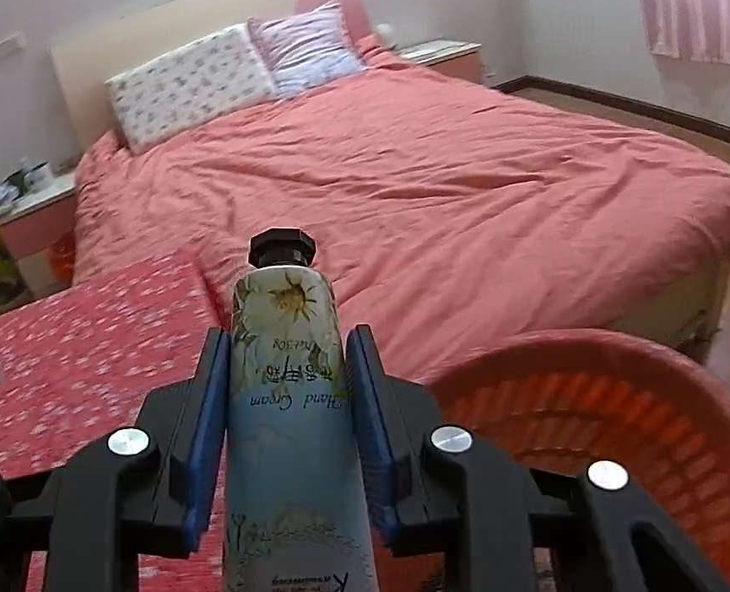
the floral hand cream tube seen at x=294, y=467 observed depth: 0.093 m.
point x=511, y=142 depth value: 1.246 m.
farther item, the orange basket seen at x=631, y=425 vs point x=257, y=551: The orange basket seen at x=631, y=425.
